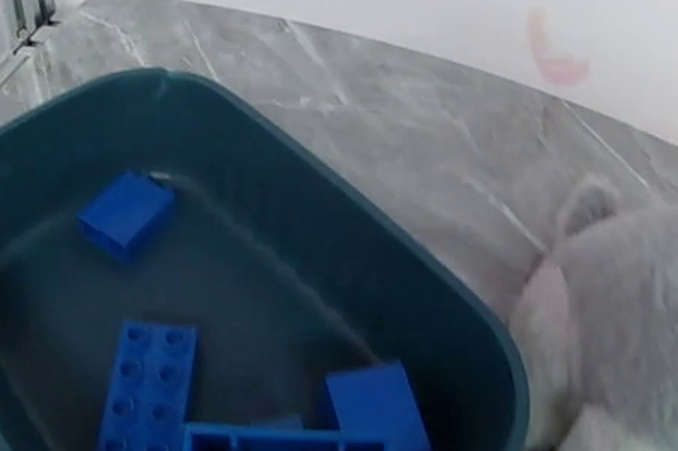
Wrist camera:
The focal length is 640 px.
I'm curious, is the blue lego seen at x=131, y=210 narrower than 88 millimeters? Reply YES or NO.
=> YES
The blue lego seen at x=131, y=210: which way does the dark teal tray seen at x=297, y=279 have to move to get there, right or left?
=> left
